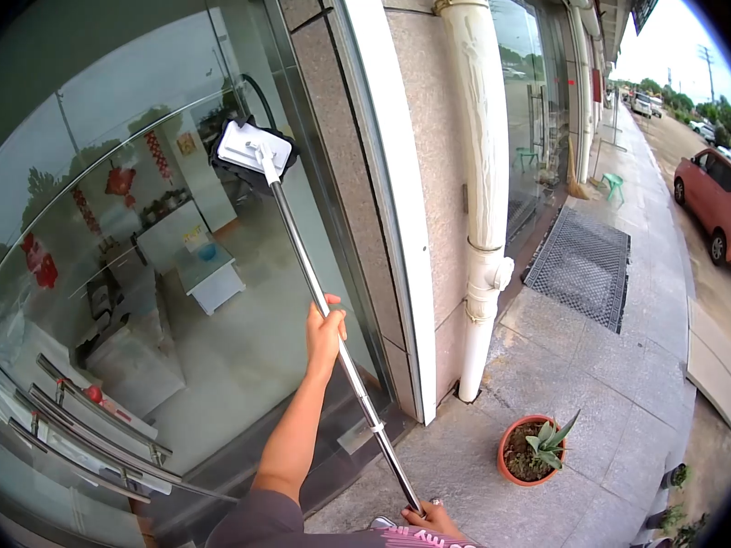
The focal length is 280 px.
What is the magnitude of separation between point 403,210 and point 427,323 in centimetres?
38.6

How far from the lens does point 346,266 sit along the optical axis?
2.875ft

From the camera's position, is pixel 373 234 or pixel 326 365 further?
pixel 373 234

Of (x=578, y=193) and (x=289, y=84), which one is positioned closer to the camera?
(x=289, y=84)

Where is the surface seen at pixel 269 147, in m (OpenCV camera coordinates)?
(-0.188, -0.253, 0.496)

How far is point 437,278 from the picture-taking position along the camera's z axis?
0.830m

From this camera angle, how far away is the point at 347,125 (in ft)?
1.565

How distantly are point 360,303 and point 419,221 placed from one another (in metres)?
0.460

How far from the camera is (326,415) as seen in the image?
1.492 m

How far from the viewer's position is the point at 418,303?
72.2 cm

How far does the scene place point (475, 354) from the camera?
108.2cm

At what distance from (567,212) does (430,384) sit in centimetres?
249.1

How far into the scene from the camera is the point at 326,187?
0.687 metres

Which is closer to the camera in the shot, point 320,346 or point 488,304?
point 320,346

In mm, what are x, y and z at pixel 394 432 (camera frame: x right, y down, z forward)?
(162, 840, 1323)

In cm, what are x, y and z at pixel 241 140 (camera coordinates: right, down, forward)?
(-24.3, -26.7, 47.4)

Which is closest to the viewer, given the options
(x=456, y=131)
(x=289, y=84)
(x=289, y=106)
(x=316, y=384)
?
(x=316, y=384)

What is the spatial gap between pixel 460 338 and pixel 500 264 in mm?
506

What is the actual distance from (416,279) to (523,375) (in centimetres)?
121.9

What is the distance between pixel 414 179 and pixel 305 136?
0.934 ft

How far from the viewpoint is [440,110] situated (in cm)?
56.8

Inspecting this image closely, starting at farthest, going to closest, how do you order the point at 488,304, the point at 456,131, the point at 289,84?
the point at 488,304 → the point at 456,131 → the point at 289,84

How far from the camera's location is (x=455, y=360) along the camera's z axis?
1.250 metres
